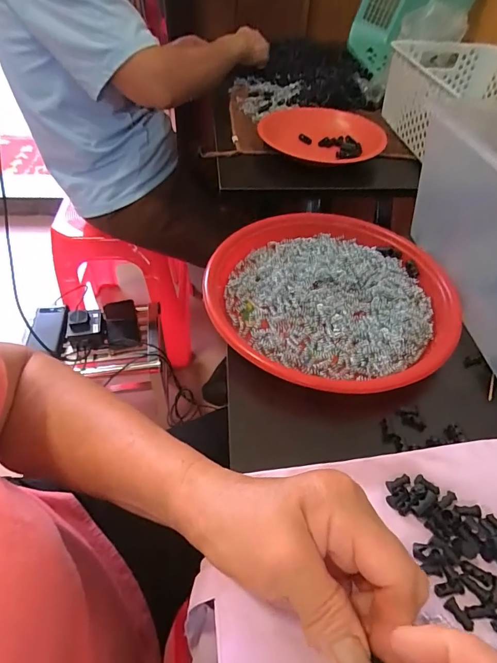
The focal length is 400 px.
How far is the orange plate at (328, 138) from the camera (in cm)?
63.5
